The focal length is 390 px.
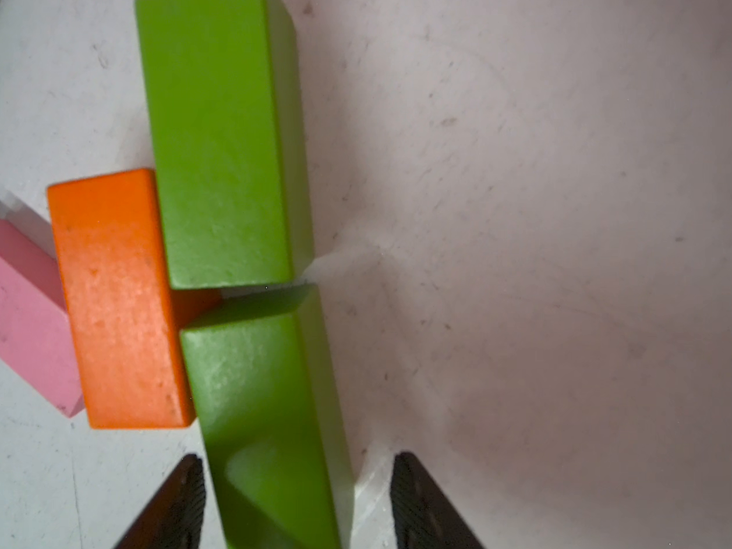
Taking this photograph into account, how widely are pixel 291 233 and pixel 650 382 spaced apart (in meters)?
0.098

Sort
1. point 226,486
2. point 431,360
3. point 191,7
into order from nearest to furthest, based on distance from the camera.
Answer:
point 191,7, point 226,486, point 431,360

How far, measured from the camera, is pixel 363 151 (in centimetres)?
10.5

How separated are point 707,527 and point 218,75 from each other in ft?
0.522

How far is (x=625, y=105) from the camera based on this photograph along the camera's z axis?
102 millimetres

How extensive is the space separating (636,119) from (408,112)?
0.172 feet

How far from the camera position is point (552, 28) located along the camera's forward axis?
99mm

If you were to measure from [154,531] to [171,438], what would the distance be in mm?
67

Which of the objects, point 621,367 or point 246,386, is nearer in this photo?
point 246,386

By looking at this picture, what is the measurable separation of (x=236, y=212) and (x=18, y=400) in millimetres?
123

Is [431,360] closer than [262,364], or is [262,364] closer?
[262,364]

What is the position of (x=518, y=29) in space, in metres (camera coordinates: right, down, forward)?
(0.036, -0.056, 0.099)

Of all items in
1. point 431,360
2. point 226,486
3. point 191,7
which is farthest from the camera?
point 431,360

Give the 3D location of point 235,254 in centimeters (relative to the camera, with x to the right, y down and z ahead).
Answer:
(-2.9, -0.4, 8.2)

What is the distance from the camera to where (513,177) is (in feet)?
0.347

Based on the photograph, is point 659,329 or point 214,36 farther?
point 659,329

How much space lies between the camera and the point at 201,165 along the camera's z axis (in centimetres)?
8.0

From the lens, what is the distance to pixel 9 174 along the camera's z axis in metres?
0.111

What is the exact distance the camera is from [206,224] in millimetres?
82

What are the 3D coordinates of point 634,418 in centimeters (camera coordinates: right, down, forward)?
(6.7, 3.4, 11.6)

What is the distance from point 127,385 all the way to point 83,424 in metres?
0.059

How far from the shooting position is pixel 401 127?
0.341 ft

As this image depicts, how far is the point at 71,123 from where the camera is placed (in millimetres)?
107
